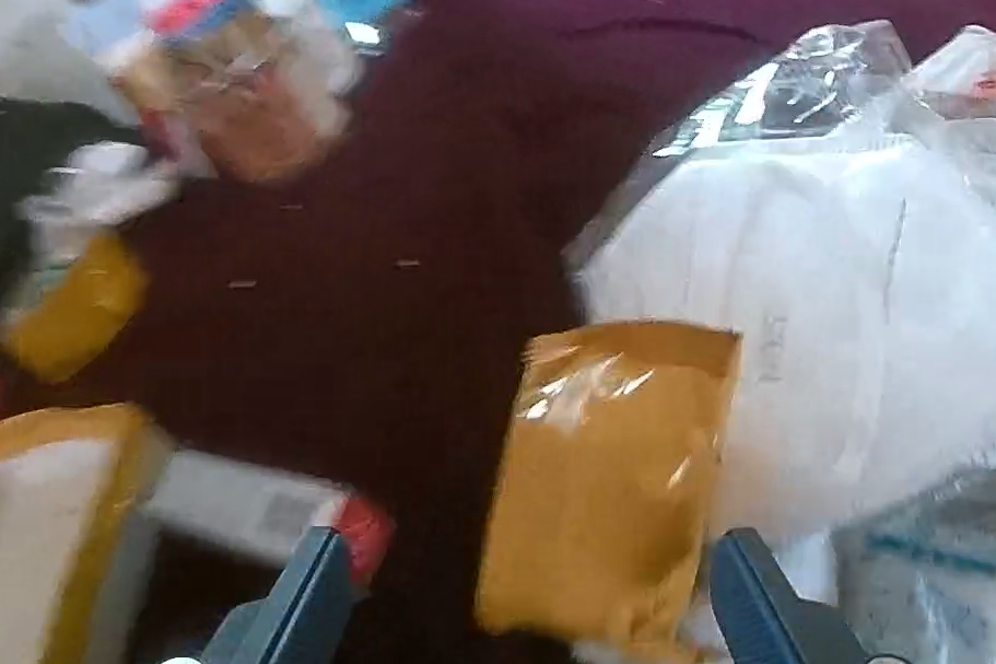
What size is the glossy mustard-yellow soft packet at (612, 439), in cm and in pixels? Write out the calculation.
Real size ~ 7.0 cm
Opposite edges: (587, 645), (627, 321)
Apparent size = sqrt((627 - 587)**2 + (645 - 321)**2) = 326 px
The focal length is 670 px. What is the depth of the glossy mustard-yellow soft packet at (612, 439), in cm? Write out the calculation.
Distance = focal length * real size / apparent size = 670 * 7.0 / 326 = 14.4 cm
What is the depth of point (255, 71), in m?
0.330
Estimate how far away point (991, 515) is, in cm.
11.3
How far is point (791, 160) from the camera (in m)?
0.157
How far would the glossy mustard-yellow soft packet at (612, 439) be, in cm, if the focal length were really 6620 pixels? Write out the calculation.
Distance = focal length * real size / apparent size = 6620 * 7.0 / 326 = 142.1 cm
